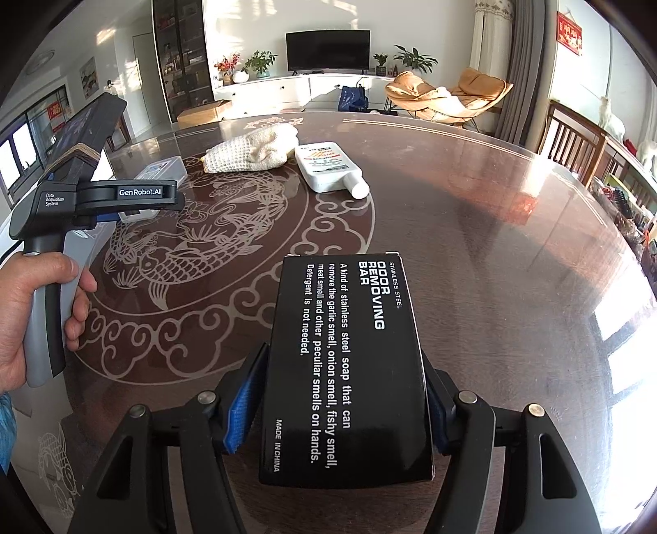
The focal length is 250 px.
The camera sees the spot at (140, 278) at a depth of 16 cm.
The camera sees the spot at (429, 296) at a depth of 15 cm.
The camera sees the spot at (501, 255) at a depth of 17 cm.
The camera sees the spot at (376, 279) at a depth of 12 cm.
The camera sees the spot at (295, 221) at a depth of 19 cm.
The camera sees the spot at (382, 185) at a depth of 22 cm.
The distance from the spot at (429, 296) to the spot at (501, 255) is 8 cm.
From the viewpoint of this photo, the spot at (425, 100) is 117 cm away.
